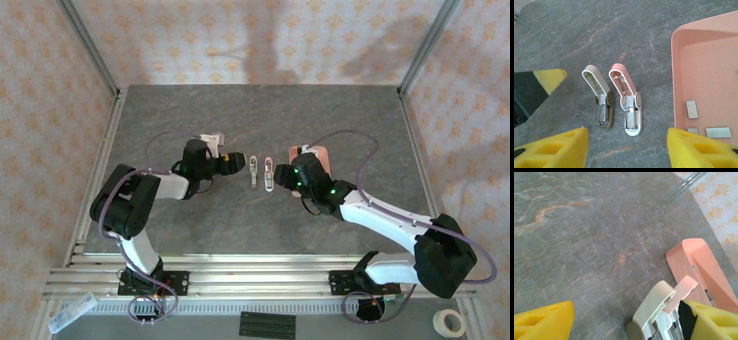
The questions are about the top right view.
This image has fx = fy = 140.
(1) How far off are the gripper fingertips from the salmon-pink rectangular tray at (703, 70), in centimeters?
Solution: 16.2cm.
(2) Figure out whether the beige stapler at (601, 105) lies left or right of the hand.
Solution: Left.
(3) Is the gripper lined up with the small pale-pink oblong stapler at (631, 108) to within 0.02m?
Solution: No.
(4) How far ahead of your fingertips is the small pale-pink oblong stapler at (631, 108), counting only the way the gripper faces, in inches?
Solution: 4.2in.
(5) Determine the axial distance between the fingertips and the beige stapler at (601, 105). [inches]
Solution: 5.1in.
